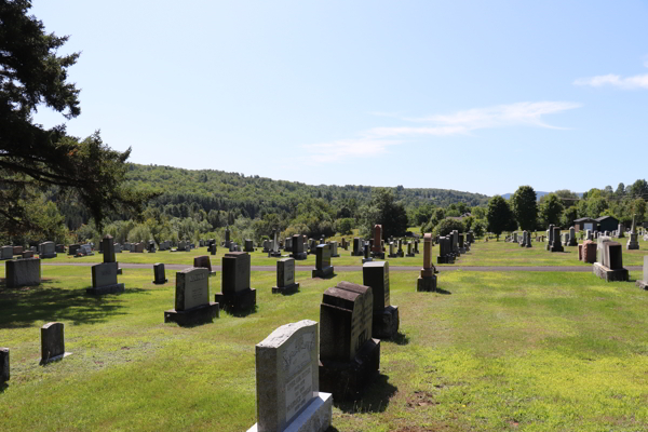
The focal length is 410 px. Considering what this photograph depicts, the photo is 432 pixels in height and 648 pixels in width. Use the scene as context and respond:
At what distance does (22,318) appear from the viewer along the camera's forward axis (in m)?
12.7

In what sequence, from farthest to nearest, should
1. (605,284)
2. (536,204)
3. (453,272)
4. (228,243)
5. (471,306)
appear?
(536,204)
(228,243)
(453,272)
(605,284)
(471,306)

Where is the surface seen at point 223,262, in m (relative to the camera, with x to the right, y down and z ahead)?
(-3.42, 1.59, 13.77)

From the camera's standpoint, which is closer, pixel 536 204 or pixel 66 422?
pixel 66 422

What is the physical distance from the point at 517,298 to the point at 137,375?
1167cm

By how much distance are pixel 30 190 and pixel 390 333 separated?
2121 cm

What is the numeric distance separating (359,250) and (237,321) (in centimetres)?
2153

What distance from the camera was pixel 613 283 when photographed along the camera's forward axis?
1520 cm

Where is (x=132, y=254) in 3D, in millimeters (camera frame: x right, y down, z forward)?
(-18259, 3652, 38750)

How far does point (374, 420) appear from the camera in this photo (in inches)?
223

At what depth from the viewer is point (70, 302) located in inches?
600

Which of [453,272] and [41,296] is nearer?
[41,296]

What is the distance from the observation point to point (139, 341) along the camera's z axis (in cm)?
947

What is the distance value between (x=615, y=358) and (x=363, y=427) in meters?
5.64

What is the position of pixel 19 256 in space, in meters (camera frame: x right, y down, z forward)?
(-24.71, 3.29, 33.06)

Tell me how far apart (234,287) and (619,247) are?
14.6 m

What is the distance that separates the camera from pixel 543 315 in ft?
36.9

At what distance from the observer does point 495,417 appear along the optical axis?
18.5ft

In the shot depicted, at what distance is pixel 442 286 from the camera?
16250mm

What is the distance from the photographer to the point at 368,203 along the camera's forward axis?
3034 inches

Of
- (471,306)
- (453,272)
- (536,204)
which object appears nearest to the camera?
(471,306)

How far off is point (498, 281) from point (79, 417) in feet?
51.8

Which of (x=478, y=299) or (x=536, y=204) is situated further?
(x=536, y=204)
